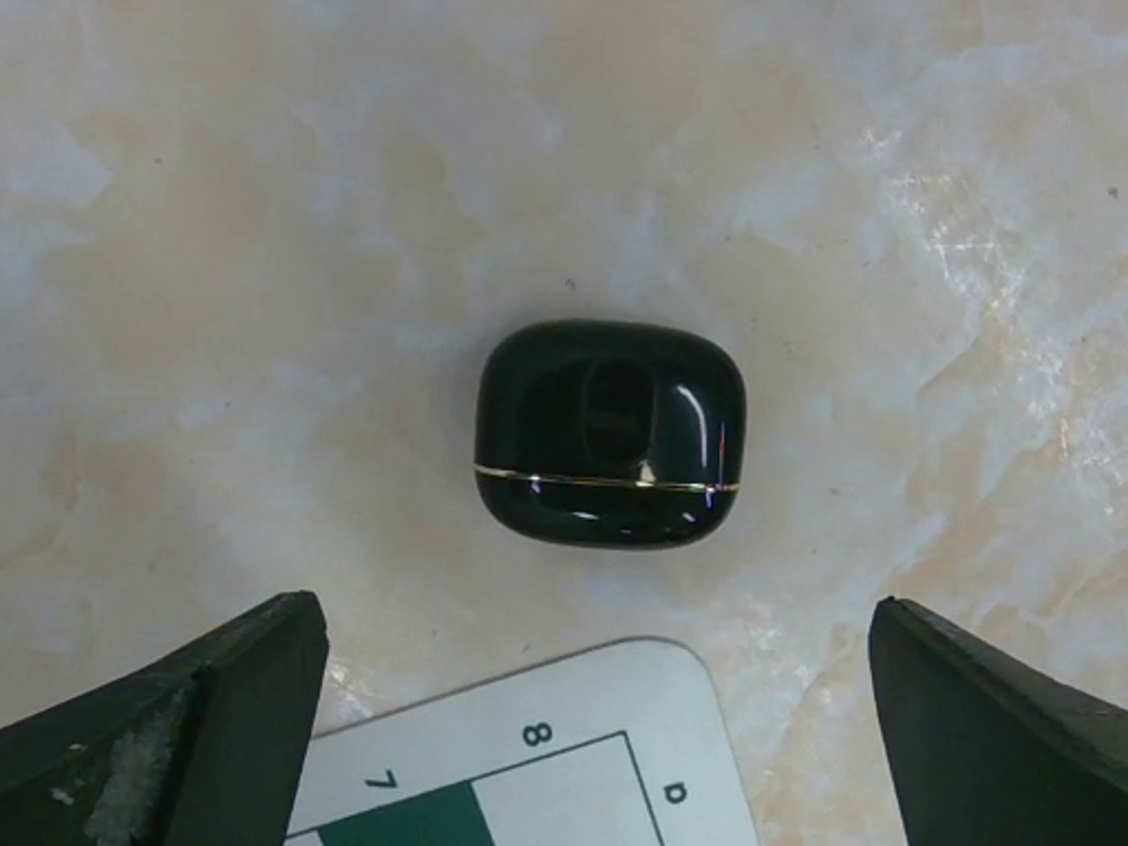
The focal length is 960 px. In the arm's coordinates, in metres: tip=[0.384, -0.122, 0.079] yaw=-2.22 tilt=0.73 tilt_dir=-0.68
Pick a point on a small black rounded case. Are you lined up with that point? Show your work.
Small black rounded case: at (610, 400)
Where the gripper would land, going straight down: (581, 549)
Offset right in the image ≈ 0.005 m
Offset up in the image ≈ 0.034 m
Image right, in the arm's axes = (cos(yaw), sin(yaw)) = (cos(-2.22), sin(-2.22)) = (-0.605, -0.797)
Image up, in the arm's axes = (-sin(yaw), cos(yaw)) = (0.797, -0.605)
Move = offset right * image right + offset up * image up = 0.005 * (-0.605, -0.797) + 0.034 * (0.797, -0.605) = (0.024, -0.025) m
New position = tip + move = (0.384, -0.122) + (0.024, -0.025) = (0.408, -0.147) m
Length of the move = sqrt(0.024^2 + (-0.025)^2) = 0.035 m
Lined up (within 0.02 m)? 0.035 >= 0.02, so no
